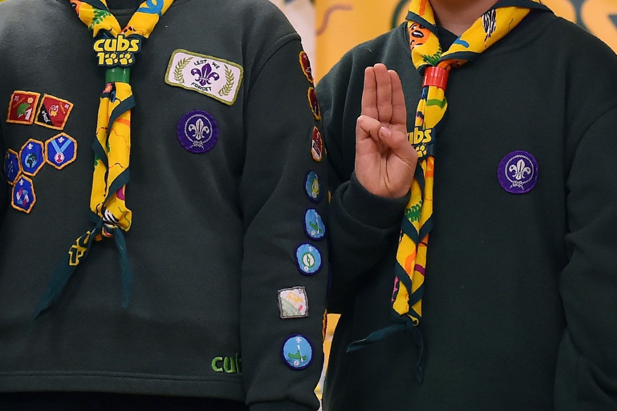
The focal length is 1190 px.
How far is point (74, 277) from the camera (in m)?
1.234
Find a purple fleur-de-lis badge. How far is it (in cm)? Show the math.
Location: (518, 172)
Edge pixels: (510, 192), (525, 151)
Apparent size = √((525 − 510)² + (192 − 151)²) = 44 px
Physical size ≈ 4.9 cm
Depth = focal length × physical size / apparent size = 1190 × 4.9 / 44 = 132.5 cm
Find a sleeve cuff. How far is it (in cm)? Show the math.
Location: (373, 206)
Edge pixels: (343, 194), (401, 217)
Apparent size = √((401 − 343)² + (217 − 194)²) = 62 px
Physical size ≈ 7.1 cm
Depth = focal length × physical size / apparent size = 1190 × 7.1 / 62 = 136.3 cm
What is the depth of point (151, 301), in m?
1.227
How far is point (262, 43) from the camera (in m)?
1.315
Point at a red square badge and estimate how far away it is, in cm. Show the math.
Location: (53, 112)
Edge pixels: (36, 123), (70, 102)
Apparent size = √((70 − 36)² + (123 − 102)²) = 40 px
Physical size ≈ 4.3 cm
Depth = focal length × physical size / apparent size = 1190 × 4.3 / 40 = 127.9 cm
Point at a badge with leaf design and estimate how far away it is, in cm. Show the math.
Location: (204, 75)
Edge pixels: (168, 64), (239, 86)
Apparent size = √((239 − 168)² + (86 − 64)²) = 74 px
Physical size ≈ 8.0 cm
Depth = focal length × physical size / apparent size = 1190 × 8.0 / 74 = 128.6 cm
